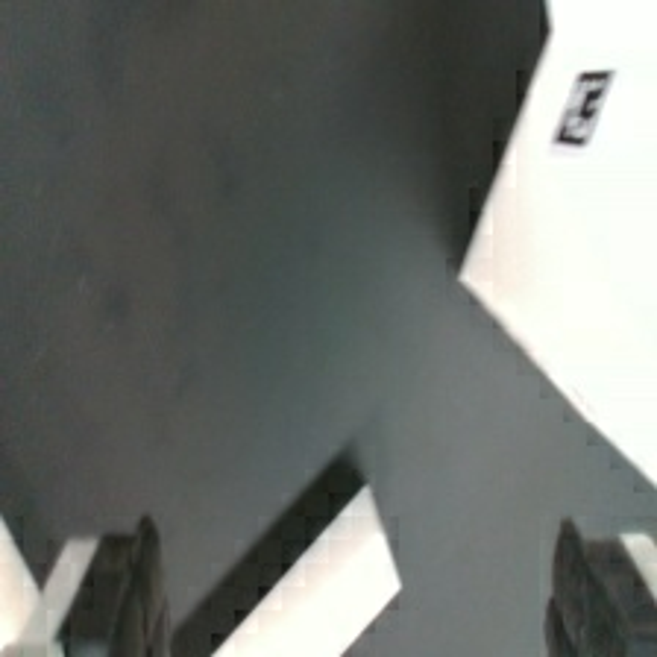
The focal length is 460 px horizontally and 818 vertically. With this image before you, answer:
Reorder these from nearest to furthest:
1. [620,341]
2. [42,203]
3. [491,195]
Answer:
1. [620,341]
2. [42,203]
3. [491,195]

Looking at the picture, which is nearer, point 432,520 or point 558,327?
point 558,327

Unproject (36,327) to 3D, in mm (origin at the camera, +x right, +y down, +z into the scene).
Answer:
(-134, 1, 210)

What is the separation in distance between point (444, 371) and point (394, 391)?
0.03m

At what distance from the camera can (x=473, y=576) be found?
0.903 ft

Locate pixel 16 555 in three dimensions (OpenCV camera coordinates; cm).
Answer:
(-15.1, 6.2, 22.1)

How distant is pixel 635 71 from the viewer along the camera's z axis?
0.588 feet

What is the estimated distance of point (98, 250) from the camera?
8.28 inches

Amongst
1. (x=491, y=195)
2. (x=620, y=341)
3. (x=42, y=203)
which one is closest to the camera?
(x=620, y=341)

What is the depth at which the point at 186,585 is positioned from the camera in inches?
9.56

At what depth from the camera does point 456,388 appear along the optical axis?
0.837 feet

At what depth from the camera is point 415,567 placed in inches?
10.51

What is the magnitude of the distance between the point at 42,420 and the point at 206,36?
12.6 centimetres

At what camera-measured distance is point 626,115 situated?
7.00 inches

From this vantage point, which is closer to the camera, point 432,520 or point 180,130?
point 180,130

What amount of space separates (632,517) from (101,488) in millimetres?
309

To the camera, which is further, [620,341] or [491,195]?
[491,195]

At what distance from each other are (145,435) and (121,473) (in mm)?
16

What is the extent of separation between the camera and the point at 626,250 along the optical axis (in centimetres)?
16.5

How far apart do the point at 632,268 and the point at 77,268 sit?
0.23 m

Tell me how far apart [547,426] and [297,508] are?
146 mm

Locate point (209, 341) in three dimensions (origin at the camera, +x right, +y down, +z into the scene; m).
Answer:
(-0.060, 0.005, 0.226)

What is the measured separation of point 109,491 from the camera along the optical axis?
0.747ft
